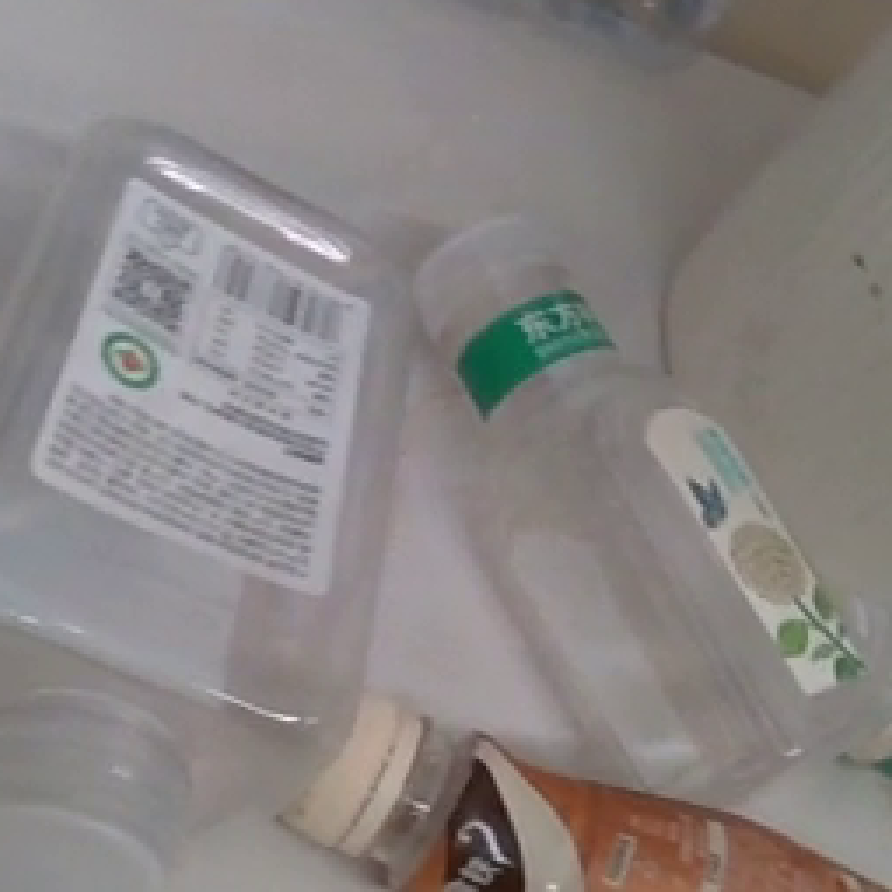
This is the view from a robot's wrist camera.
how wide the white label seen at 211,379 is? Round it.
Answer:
6 cm
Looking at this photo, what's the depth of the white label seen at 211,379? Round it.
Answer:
27 cm
